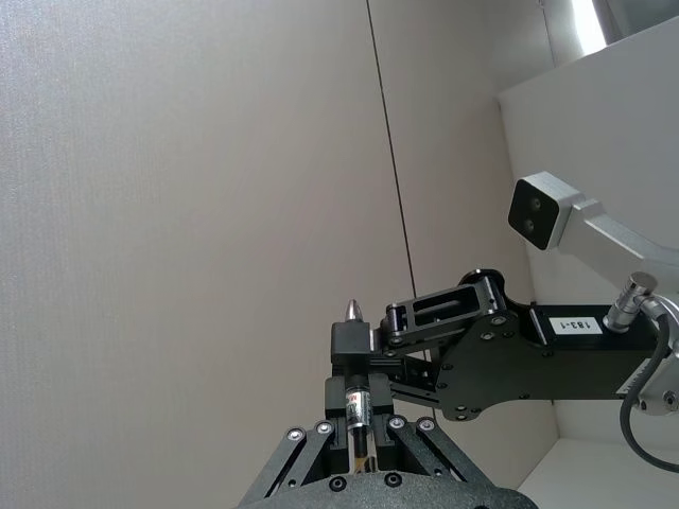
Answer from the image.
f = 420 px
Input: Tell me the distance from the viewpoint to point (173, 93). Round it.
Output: It's 32 centimetres away.
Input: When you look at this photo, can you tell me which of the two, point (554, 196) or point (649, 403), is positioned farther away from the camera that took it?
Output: Point (554, 196) is farther.
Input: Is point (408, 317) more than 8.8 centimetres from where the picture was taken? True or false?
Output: true
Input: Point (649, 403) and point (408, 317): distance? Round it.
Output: Around 13 centimetres.
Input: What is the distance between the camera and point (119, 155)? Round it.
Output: It's roughly 29 centimetres from the lens.
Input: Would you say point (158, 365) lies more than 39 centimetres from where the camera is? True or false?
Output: false
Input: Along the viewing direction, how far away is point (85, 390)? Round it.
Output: Around 25 centimetres.
